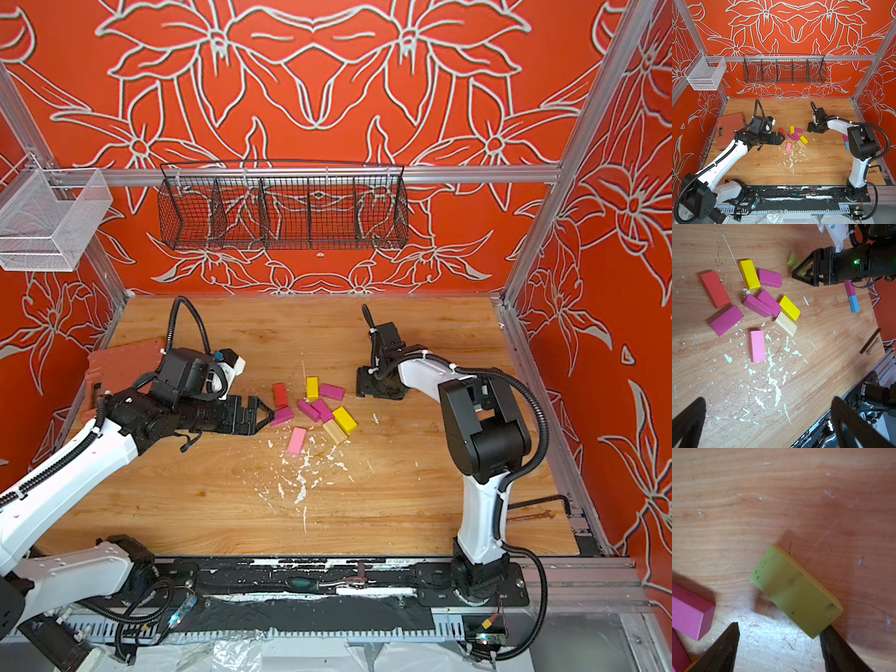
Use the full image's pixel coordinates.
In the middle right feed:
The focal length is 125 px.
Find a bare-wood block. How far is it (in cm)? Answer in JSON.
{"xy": [784, 323], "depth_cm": 29.5}
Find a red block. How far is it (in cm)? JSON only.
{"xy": [715, 289], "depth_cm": 23.2}
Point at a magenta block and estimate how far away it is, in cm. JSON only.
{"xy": [770, 278], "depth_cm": 29.0}
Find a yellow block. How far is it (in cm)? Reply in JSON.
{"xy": [750, 275], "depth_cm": 26.8}
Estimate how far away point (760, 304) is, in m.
0.258
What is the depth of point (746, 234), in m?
0.290
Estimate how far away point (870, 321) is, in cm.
51.0
